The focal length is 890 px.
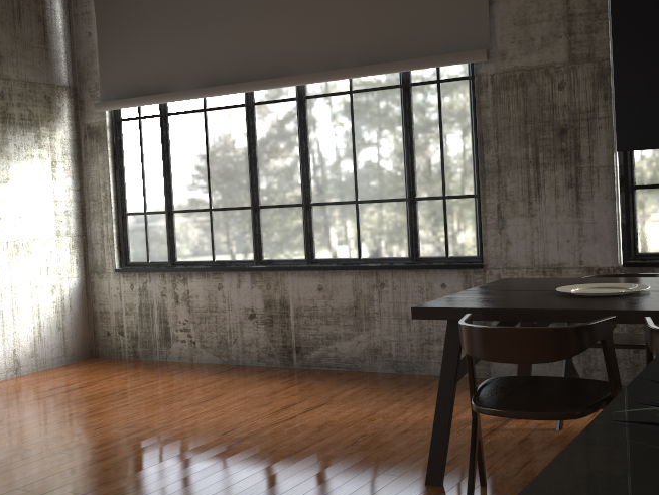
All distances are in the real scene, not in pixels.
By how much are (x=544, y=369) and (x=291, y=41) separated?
3823 millimetres

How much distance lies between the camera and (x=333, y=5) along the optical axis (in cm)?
826

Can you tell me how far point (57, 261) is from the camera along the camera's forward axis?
968 centimetres

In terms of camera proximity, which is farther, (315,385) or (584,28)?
(315,385)

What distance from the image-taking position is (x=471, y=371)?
4679 millimetres

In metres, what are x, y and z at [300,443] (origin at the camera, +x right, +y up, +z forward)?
(-0.19, -1.32, 6.05)

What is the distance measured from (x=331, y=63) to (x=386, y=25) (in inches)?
25.2

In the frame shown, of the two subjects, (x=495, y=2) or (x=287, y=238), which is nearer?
(x=495, y=2)

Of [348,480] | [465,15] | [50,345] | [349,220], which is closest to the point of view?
[348,480]

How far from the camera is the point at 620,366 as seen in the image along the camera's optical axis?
7248 millimetres

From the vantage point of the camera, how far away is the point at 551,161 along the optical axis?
7397 mm

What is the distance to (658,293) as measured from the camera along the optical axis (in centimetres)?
501

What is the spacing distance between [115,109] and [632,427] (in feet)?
29.1

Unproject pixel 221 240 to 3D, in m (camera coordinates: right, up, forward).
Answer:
(-1.12, 0.07, 9.26)

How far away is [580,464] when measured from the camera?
45.5 inches

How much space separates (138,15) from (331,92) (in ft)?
8.00

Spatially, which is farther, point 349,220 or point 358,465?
point 349,220

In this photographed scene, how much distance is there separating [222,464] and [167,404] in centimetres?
193

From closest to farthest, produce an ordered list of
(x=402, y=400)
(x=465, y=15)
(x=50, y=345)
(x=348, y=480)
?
(x=348, y=480), (x=402, y=400), (x=465, y=15), (x=50, y=345)

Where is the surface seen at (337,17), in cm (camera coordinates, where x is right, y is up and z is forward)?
(7, 213, 825)

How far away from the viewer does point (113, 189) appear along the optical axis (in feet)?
32.4

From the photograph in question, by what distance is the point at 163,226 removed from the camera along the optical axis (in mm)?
9630

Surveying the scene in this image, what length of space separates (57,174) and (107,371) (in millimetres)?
2231
